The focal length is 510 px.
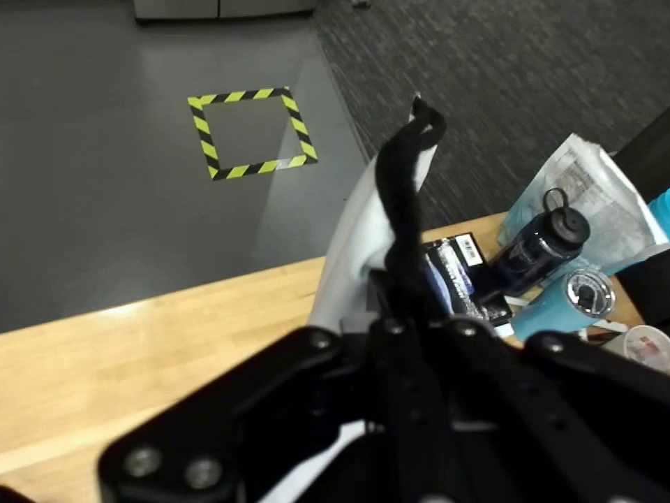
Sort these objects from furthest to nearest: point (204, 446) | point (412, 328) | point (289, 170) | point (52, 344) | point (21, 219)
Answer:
point (289, 170), point (21, 219), point (52, 344), point (412, 328), point (204, 446)

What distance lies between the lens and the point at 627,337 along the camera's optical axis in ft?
2.929

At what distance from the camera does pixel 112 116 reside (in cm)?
214.2

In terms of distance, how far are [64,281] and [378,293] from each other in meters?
1.882

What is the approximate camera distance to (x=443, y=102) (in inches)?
100.49

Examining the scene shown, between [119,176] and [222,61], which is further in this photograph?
[222,61]

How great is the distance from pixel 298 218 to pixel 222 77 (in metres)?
0.824

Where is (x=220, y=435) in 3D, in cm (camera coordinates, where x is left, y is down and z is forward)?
(2.0, 3.2, 8.8)

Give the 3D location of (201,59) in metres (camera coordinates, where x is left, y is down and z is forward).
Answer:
(0.640, -0.919, 2.418)

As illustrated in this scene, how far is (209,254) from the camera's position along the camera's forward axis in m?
1.948

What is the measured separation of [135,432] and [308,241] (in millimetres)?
1995

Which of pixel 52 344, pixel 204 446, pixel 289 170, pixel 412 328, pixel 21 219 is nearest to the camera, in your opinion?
pixel 204 446

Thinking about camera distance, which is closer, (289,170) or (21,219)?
(21,219)

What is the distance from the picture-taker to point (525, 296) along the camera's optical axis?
992 mm

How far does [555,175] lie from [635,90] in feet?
8.120

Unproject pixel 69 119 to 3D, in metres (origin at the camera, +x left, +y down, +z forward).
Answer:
(1.110, -0.550, 2.090)

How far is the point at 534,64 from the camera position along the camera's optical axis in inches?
111.30

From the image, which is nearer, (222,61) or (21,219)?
(21,219)

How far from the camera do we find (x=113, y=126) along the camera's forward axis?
211.9 cm

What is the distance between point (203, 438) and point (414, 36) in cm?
295.5

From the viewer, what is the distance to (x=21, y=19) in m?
2.292

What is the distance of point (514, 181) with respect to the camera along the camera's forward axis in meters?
2.400

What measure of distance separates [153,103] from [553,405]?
93.93 inches
